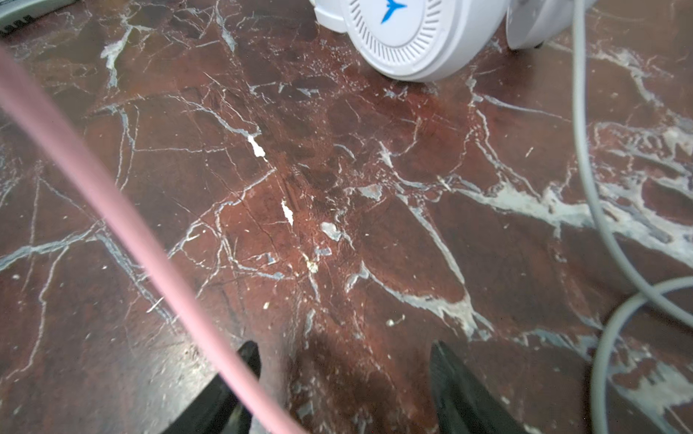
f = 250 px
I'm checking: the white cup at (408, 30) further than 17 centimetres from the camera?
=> nope
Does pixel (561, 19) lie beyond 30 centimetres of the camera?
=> nope
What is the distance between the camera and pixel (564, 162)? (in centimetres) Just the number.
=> 14.2
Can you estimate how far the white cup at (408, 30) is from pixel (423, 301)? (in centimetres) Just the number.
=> 13.0
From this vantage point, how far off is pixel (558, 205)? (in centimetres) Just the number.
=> 13.3
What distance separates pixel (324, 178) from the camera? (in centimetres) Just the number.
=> 15.0
